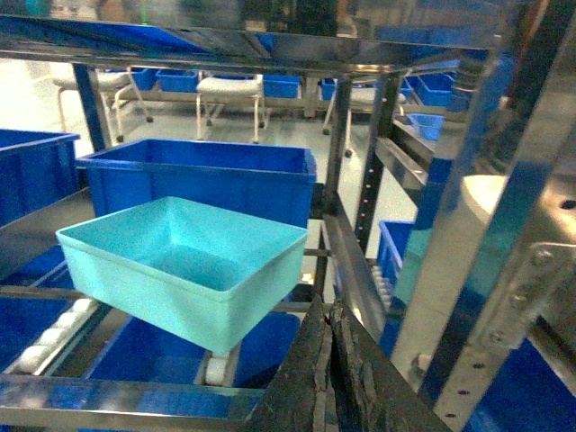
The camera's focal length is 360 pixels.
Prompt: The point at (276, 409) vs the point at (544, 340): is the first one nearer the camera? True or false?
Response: true

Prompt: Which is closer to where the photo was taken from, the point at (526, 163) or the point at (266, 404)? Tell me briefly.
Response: Going with the point at (266, 404).

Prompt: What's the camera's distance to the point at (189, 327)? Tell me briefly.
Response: Depth: 47.9 centimeters.

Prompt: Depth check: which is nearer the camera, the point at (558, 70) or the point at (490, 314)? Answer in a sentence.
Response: The point at (558, 70) is closest.

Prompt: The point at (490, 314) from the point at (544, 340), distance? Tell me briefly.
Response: Straight line: 5.4 centimeters.

